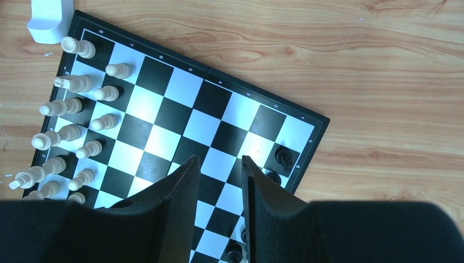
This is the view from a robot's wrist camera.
- Estimate how much forward motion is left before the fingertips draw even with the board near 180,82.
[A] 0.113 m
[B] 0.070 m
[C] 0.182 m
[D] 0.044 m
- [A]
- Looking at the image, how far left or right of the fingertips is the board near 180,82?
[A] 0.045 m to the left
[B] 0.045 m to the right
- [A]
